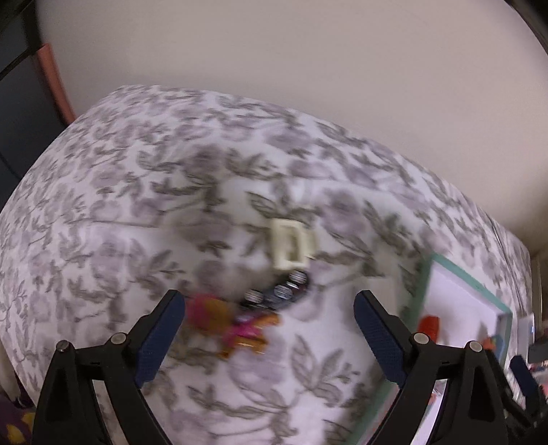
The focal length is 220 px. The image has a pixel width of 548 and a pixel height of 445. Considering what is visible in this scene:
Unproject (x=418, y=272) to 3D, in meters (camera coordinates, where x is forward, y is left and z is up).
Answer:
(0.236, -0.185, -0.062)

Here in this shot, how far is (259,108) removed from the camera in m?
0.381

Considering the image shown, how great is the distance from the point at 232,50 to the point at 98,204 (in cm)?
37.6

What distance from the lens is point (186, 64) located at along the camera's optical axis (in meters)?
0.394

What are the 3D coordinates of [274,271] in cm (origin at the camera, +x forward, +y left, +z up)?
(23.0, 0.0, -5.1)

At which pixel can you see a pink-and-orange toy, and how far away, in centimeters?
(229, 324), 17.8 centimeters

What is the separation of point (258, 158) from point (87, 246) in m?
0.277

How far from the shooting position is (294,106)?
39.2 cm

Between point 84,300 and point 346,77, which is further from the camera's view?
point 346,77

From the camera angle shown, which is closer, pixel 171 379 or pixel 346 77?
pixel 171 379

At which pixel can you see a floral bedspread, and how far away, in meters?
(124, 200), 0.264 meters

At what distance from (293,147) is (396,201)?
174mm

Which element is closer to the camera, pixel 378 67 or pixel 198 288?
pixel 198 288

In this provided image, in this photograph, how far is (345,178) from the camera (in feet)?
0.996

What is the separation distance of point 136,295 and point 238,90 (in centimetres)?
42.3

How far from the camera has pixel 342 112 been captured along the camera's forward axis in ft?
1.176

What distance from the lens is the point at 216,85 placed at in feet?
1.370

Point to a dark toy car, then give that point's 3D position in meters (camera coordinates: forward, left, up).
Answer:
(280, 294), at (0.191, -0.006, -0.064)

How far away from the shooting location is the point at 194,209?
0.861 ft

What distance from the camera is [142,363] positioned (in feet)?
0.189
